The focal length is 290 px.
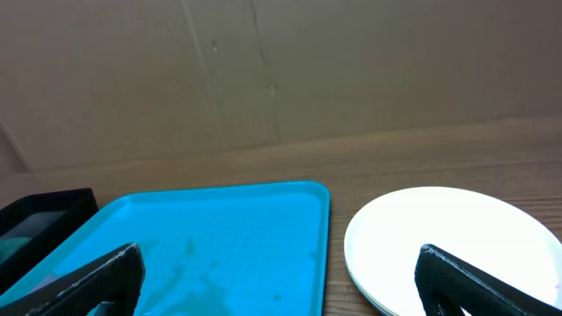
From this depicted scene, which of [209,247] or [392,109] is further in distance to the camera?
[392,109]

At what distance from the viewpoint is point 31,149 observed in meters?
0.84

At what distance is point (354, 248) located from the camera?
0.30 meters

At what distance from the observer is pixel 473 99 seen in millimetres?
534

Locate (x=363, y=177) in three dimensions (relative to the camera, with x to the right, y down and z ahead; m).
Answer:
(0.136, 0.033, 0.456)

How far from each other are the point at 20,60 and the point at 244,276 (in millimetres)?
814

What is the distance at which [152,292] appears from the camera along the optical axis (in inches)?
13.08

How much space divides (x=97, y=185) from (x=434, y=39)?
2.549 feet

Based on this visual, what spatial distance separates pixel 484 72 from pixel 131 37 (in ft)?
2.34

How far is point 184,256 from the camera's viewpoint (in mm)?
376

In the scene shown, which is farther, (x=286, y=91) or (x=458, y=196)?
(x=286, y=91)

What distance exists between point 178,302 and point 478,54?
0.61m

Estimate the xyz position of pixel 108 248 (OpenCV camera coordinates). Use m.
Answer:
(-0.258, 0.140, 0.429)

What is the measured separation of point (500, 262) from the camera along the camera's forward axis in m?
0.27

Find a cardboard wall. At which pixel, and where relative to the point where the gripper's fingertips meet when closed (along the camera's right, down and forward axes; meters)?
(281, 70), offset (0.006, -0.212, 0.492)

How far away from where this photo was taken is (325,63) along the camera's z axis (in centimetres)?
56.2

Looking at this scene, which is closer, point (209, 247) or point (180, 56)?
point (209, 247)

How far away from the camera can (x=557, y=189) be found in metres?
0.34
